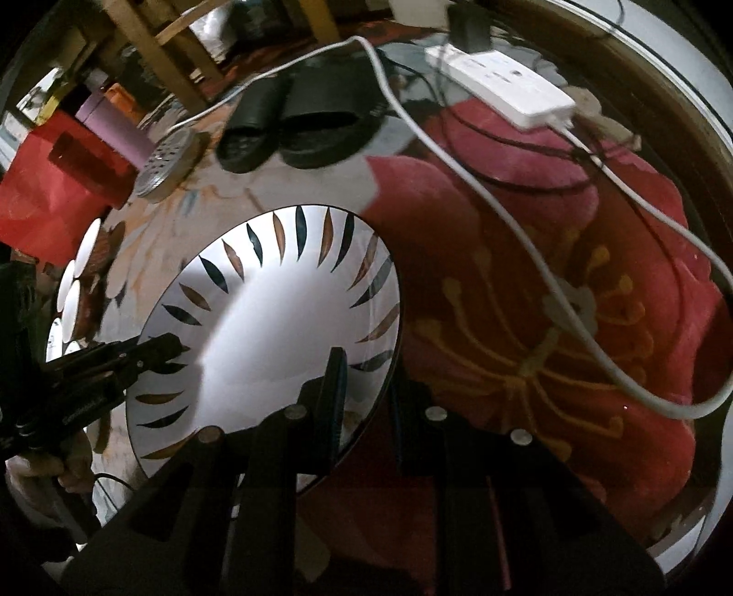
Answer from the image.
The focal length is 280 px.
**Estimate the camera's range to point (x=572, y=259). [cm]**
16.3

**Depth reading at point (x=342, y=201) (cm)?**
23.0

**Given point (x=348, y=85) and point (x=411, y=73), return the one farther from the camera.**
point (x=411, y=73)

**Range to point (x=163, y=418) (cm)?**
14.5

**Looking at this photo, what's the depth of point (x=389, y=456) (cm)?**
15.8

